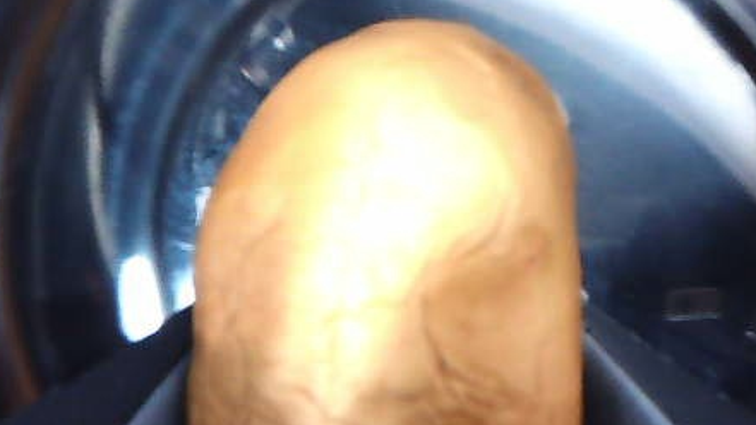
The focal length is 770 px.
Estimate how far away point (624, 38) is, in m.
0.180
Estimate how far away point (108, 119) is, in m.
0.166
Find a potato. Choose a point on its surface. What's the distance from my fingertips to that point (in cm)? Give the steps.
Where the fingertips would meet: at (407, 340), depth ≈ 12.3 cm
Potato: at (388, 347), depth ≈ 8.2 cm
Forward = object depth - fingertip depth = 8.2 - 12.3 = -4.1 cm
Right of the fingertips ≈ -0.2 cm
Down from the fingertips ≈ -0.9 cm
Total distance = √(forward² + right² + down²) = √((-4.1)² + (-0.2)² + (-0.9)²) = 4.2 cm
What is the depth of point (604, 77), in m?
0.180
